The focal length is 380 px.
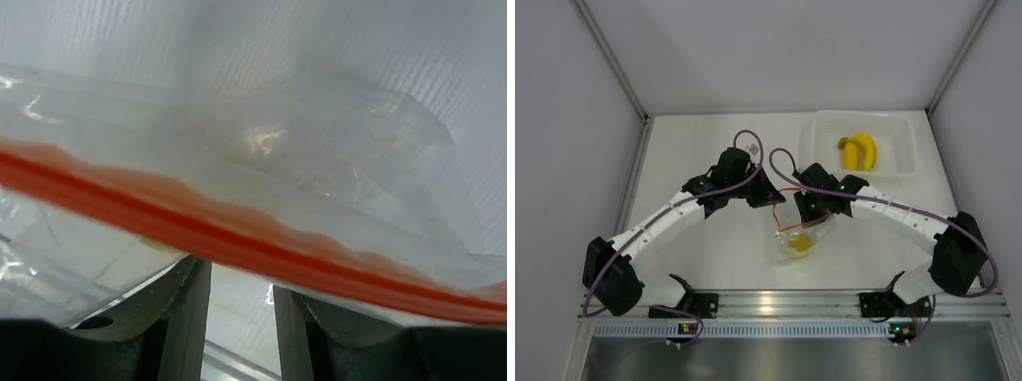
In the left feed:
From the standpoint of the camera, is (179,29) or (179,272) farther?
(179,29)

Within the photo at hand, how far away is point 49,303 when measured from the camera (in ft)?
1.017

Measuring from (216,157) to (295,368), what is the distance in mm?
160

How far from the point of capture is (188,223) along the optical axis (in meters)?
0.249

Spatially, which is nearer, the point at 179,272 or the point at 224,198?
the point at 179,272

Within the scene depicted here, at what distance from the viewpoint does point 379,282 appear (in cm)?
25.1

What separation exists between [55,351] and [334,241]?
0.222 metres

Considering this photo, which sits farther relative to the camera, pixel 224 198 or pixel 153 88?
pixel 224 198

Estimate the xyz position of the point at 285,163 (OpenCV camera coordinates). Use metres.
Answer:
(0.020, -0.016, 0.229)

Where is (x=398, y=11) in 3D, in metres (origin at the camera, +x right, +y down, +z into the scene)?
(0.073, -0.090, 0.190)

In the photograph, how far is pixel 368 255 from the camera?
0.248 m

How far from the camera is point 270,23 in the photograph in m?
0.202

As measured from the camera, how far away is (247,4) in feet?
0.656

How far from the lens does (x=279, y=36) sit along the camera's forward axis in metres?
0.204

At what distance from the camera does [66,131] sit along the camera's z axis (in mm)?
247

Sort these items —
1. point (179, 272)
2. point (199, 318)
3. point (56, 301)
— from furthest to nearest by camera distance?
point (56, 301) → point (199, 318) → point (179, 272)

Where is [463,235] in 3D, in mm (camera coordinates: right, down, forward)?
(129, 28, 229)

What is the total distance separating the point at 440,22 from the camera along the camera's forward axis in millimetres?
189

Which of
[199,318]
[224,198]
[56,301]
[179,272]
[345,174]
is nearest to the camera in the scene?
[179,272]

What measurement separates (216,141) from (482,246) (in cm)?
17.7

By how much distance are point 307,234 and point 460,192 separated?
9.4 centimetres

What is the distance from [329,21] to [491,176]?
0.416 feet

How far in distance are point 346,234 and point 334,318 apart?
171mm
